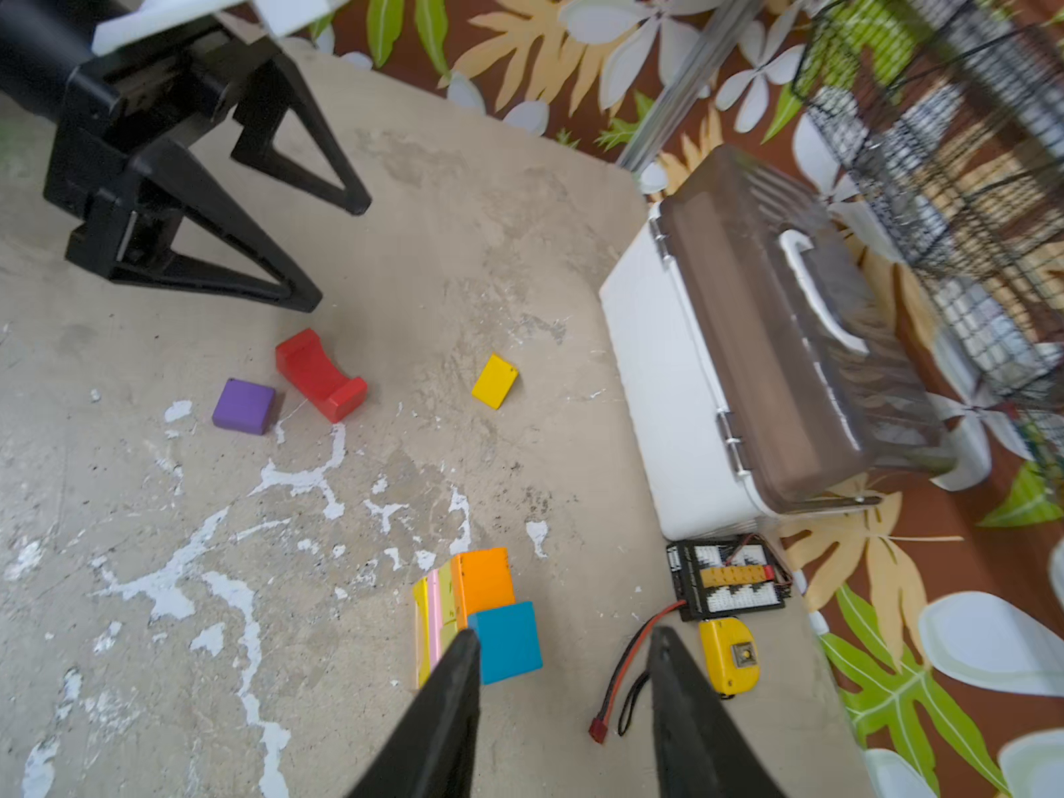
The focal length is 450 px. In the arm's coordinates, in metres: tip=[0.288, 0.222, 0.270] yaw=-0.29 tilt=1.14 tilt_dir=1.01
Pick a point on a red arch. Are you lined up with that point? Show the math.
Red arch: at (321, 373)
Where the gripper would land, going straight down: (353, 701)
Gap right in the picture ≈ -0.075 m
Gap up in the picture ≈ 0.202 m
Picture right, in the arm's axes = (cos(yaw), sin(yaw)) = (cos(-0.29), sin(-0.29)) = (0.958, -0.286)
Picture up, in the arm's axes = (-sin(yaw), cos(yaw)) = (0.286, 0.958)
Move = gap right * picture right + gap up * picture up = -0.075 * (0.958, -0.286) + 0.202 * (0.286, 0.958) = (-0.014, 0.215) m
Target = tip + move = (0.288, 0.222) + (-0.014, 0.215) = (0.274, 0.437) m
Distance to move = sqrt((-0.014)^2 + 0.215^2) = 0.215 m
Lined up (within 0.02 m)? 0.215 >= 0.02, so no
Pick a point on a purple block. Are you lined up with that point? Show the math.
Purple block: at (245, 406)
Where the gripper would land, going straight down: (353, 701)
Gap right in the picture ≈ -0.113 m
Gap up in the picture ≈ 0.161 m
Picture right, in the arm's axes = (cos(yaw), sin(yaw)) = (cos(-0.29), sin(-0.29)) = (0.958, -0.286)
Picture up, in the arm's axes = (-sin(yaw), cos(yaw)) = (0.286, 0.958)
Move = gap right * picture right + gap up * picture up = -0.113 * (0.958, -0.286) + 0.161 * (0.286, 0.958) = (-0.062, 0.187) m
Target = tip + move = (0.288, 0.222) + (-0.062, 0.187) = (0.226, 0.409) m
Distance to move = sqrt((-0.062)^2 + 0.187^2) = 0.197 m
Lined up (within 0.02 m)? 0.197 >= 0.02, so no
